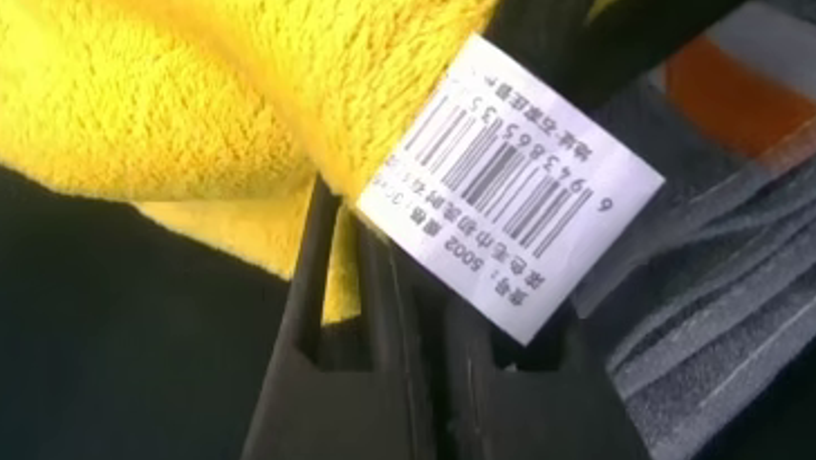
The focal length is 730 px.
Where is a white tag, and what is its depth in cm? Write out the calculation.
Pixel: (507, 191)
Edge pixels: (418, 121), (593, 262)
Span in pixels = √((593 - 418)² + (262 - 121)²) = 225 px
True span ≈ 2.4 cm
Depth = focal length · true span / span in pixels = 730 · 2.4 / 225 = 7.8 cm
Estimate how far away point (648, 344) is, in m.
0.177
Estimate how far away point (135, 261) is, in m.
0.291
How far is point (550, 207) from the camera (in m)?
0.077
